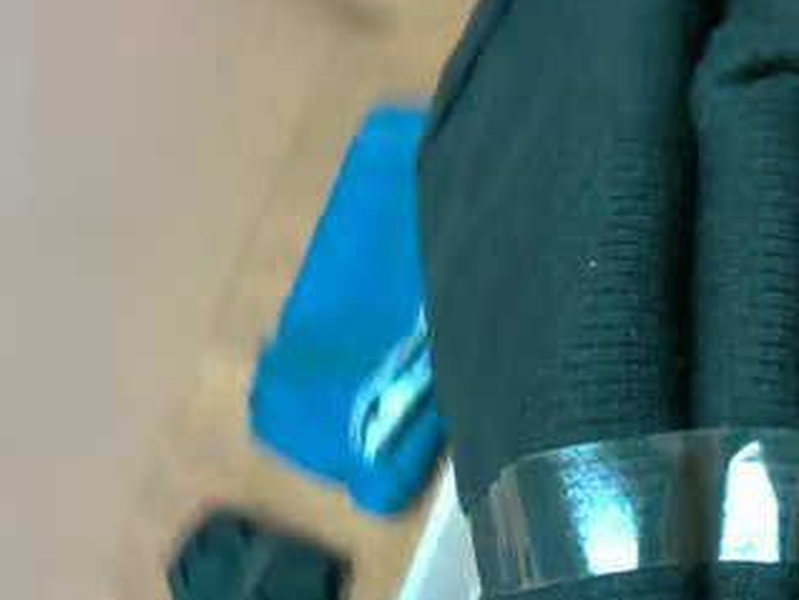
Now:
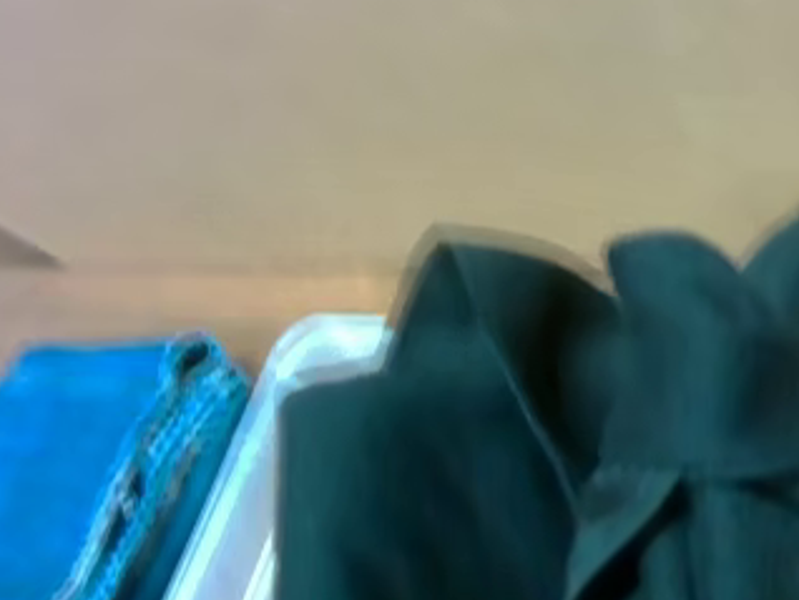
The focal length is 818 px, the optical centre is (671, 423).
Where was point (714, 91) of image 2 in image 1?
out of view
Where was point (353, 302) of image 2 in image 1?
hidden
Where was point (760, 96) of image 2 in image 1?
out of view
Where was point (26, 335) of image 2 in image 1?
[374, 91]
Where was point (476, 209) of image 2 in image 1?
out of view
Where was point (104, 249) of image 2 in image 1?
[432, 8]
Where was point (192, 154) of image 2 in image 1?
out of view
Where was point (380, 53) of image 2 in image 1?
out of view
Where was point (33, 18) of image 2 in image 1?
out of view
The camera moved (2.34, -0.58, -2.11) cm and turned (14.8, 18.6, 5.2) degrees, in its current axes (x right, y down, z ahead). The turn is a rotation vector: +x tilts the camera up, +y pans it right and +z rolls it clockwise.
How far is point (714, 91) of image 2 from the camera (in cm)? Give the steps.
Same point in image 1: out of view, so can't triangulate
Estimated depth ≈ 43.0 cm
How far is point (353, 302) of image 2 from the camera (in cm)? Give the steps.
Same point in image 1: hidden, so can't triangulate
Estimated depth ≈ 65.2 cm
